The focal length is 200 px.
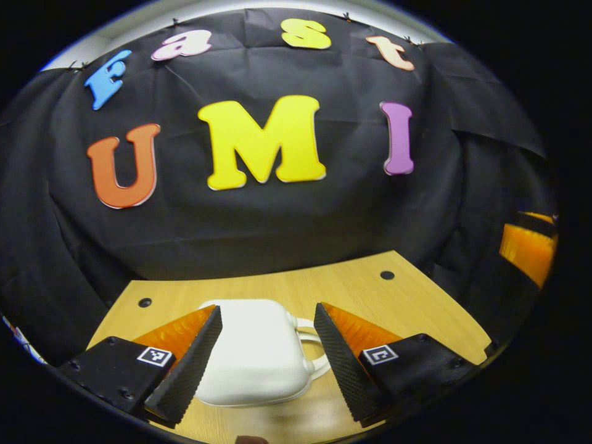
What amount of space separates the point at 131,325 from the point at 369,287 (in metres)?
0.757

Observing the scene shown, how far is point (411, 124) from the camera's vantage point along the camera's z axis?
0.535 meters

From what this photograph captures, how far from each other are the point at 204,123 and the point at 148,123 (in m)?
0.198

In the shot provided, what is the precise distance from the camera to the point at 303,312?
0.485m

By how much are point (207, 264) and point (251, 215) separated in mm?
250

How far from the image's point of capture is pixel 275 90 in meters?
0.441

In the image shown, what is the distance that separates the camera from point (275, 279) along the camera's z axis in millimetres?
625

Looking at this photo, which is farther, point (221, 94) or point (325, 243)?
point (325, 243)

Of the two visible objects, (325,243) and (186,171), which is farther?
(325,243)

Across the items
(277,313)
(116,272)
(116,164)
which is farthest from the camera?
(116,272)

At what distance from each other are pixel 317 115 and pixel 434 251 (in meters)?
0.830

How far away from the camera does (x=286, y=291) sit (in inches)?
22.32

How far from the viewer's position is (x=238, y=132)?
46.6 centimetres

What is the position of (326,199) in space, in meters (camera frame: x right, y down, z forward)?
(0.093, -0.077, 0.581)

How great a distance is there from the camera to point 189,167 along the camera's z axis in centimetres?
47.4

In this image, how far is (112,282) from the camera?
0.521 m

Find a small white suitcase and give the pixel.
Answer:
[254,351]

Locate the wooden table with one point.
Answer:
(409, 308)

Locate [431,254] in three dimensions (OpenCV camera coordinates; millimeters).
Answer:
(654, 168, 760)
